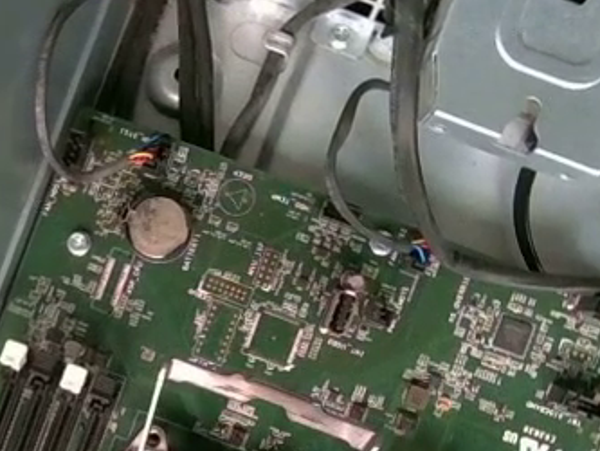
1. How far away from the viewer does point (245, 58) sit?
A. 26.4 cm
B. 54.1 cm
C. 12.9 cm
A
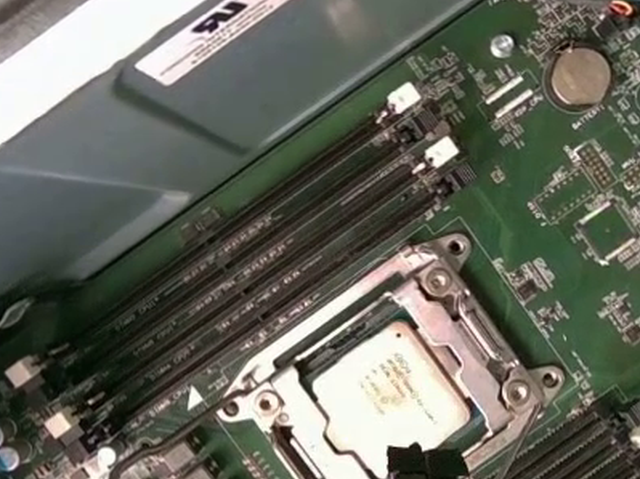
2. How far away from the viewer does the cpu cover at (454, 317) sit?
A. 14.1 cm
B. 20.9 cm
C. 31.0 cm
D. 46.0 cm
B
